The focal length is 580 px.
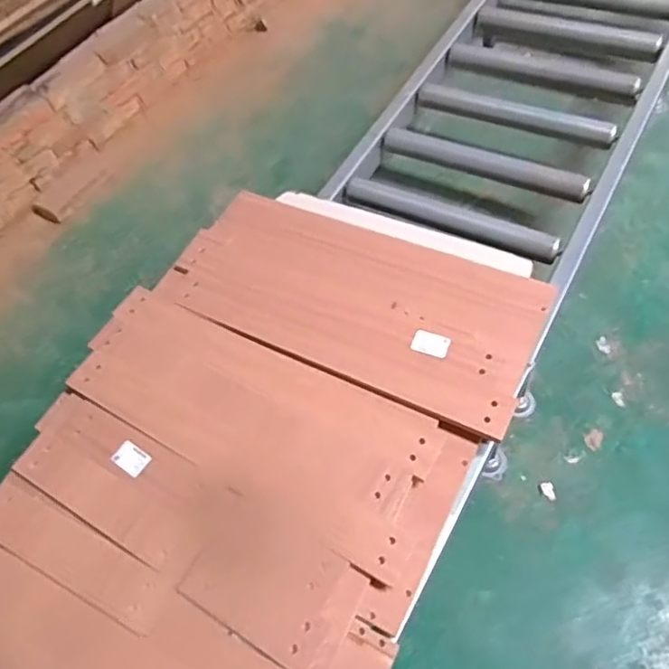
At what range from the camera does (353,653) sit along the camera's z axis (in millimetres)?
809

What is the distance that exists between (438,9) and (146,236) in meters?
1.714

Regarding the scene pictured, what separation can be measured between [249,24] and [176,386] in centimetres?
188.3

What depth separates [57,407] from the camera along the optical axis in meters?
1.072

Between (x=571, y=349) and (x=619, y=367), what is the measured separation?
117 mm

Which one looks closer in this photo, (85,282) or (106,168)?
(85,282)

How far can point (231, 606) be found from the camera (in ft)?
2.751

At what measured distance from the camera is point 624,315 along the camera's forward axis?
1471 millimetres

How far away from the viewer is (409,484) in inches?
35.66

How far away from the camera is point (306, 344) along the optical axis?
3.482 ft

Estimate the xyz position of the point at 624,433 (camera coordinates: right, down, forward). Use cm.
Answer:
(65.9, 22.5, 130.8)

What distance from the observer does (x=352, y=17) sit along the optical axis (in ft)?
8.270

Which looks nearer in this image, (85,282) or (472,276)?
(472,276)

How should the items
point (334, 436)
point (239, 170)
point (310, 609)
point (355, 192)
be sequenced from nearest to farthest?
point (310, 609), point (334, 436), point (355, 192), point (239, 170)

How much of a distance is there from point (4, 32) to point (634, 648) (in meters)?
2.263

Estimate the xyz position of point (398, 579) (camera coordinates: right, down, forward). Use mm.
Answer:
(93, 357, 836)

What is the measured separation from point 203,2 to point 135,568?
210.9 centimetres

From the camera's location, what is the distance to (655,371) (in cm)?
138.7

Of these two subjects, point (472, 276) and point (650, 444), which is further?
point (650, 444)

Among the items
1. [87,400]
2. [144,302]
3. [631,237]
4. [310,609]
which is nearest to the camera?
[310,609]

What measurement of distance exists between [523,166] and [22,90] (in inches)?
60.31

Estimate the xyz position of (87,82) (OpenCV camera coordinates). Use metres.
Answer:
(-0.853, -0.869, 1.984)

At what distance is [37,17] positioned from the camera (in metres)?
1.805
